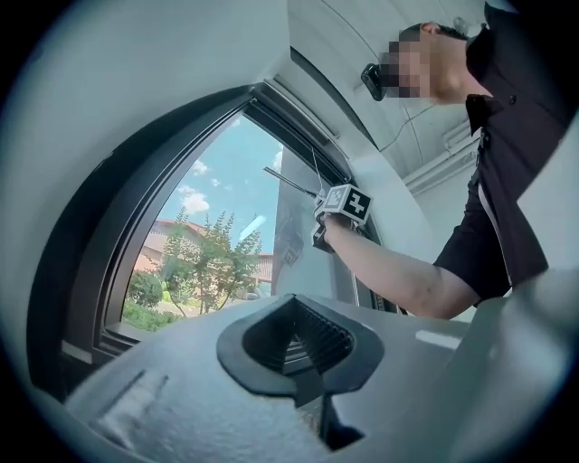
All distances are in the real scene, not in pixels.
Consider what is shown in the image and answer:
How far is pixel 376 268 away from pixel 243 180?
15.12 inches

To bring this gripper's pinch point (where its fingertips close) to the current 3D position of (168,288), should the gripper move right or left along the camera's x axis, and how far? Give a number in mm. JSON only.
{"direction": "left", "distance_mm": 199}

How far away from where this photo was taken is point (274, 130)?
21.23 inches

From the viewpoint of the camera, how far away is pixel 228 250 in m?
0.27

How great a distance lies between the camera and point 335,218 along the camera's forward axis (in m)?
0.31

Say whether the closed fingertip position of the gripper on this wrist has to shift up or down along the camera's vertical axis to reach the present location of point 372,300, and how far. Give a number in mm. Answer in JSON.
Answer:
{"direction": "down", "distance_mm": 216}

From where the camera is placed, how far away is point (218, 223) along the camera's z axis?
0.27 m

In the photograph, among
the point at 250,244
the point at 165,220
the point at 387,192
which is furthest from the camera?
the point at 387,192

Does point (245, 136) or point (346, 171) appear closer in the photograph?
point (245, 136)

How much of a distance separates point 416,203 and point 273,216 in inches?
24.36

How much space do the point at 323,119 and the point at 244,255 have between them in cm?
134.7

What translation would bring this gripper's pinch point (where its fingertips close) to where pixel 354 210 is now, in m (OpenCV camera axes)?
(0.119, -0.090, 0.149)

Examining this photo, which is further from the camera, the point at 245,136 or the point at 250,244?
the point at 245,136

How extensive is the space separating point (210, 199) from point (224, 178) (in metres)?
0.08

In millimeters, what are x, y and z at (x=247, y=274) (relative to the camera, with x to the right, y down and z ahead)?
(-94, 99, 280)

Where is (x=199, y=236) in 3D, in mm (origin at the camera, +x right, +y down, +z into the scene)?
(-175, 15, 233)

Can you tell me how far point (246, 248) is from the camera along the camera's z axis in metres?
0.30

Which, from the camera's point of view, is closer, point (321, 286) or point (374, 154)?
point (321, 286)

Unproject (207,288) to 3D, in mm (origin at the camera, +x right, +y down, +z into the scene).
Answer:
(-149, 106, 211)

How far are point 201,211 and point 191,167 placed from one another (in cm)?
10.8

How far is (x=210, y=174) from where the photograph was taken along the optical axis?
28.8cm

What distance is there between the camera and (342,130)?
3.632ft

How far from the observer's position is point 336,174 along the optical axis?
72.6 centimetres

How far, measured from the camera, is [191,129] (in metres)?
0.17

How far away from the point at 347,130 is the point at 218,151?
1.22 meters

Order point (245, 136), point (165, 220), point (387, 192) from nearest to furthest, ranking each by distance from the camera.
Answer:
point (165, 220) < point (245, 136) < point (387, 192)

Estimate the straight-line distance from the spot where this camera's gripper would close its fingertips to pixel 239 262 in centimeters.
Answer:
20.6
